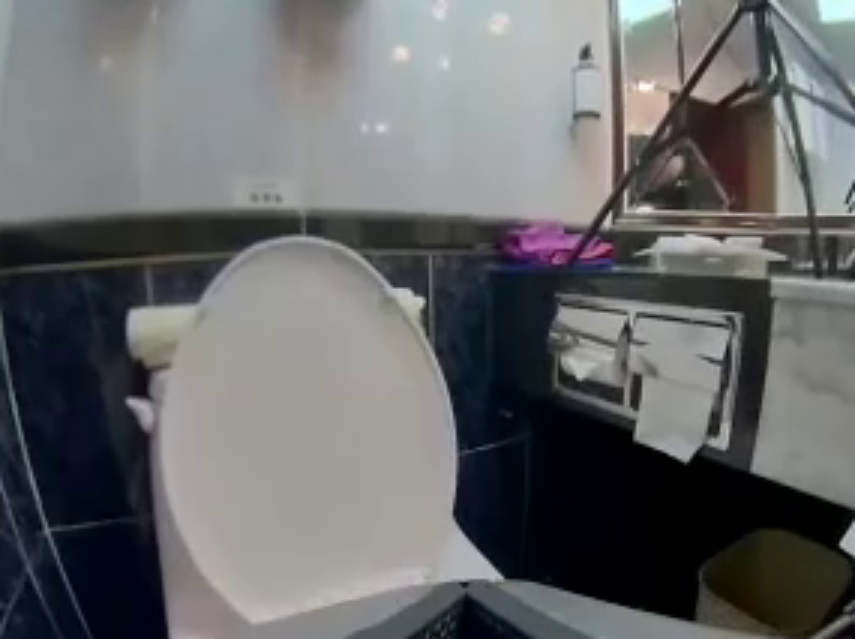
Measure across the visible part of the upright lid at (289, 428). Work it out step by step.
Real size ~ 35.9 cm
Edge pixels: (151, 462), (446, 391)
Size in the image = sqrt((446 - 151)**2 + (462 - 391)**2) = 303 px
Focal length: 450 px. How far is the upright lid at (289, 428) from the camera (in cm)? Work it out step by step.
Distance from the camera = focal length * real size / size in the image = 450 * 35.9 / 303 = 53.3 cm
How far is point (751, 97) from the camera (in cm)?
54.1
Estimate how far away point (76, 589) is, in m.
0.585
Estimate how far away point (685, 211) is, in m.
0.958
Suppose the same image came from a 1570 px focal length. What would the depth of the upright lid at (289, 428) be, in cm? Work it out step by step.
Distance from the camera = focal length * real size / size in the image = 1570 * 35.9 / 303 = 186.0 cm
